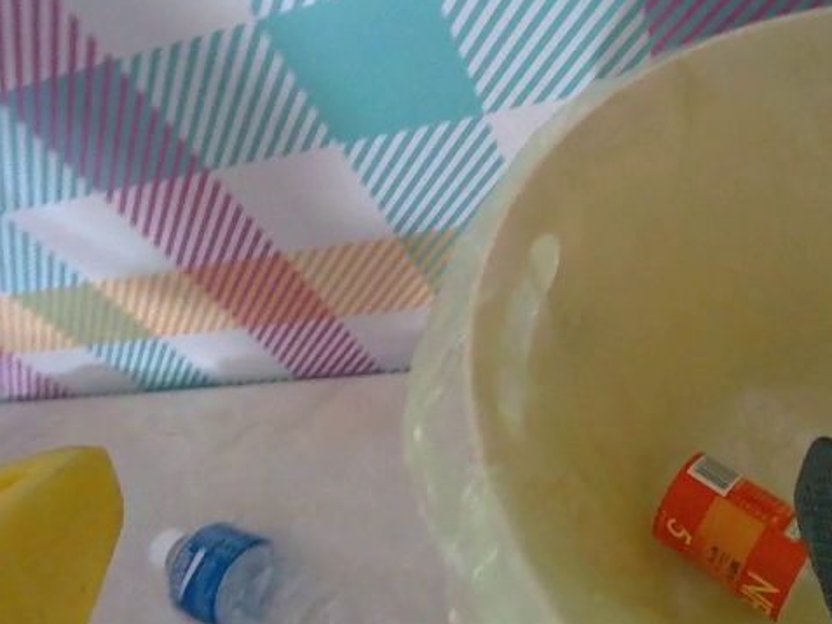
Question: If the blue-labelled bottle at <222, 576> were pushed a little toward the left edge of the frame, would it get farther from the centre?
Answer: yes

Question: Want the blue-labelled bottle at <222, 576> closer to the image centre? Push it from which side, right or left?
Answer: left

